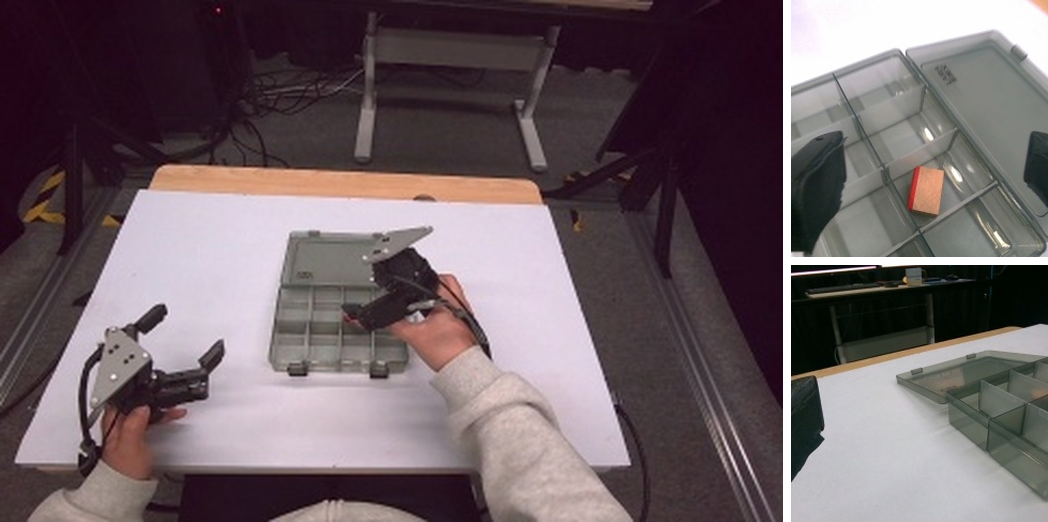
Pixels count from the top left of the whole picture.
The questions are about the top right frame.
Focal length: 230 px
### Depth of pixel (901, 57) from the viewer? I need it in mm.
Approximately 216 mm

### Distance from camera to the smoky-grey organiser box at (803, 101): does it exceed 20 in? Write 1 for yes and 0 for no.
0

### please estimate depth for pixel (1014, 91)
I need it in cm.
Approximately 25.2 cm

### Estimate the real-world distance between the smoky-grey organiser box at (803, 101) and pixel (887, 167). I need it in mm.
Approximately 101 mm

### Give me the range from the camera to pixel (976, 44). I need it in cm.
Approximately 27.2 cm

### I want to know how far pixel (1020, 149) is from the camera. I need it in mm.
Approximately 217 mm

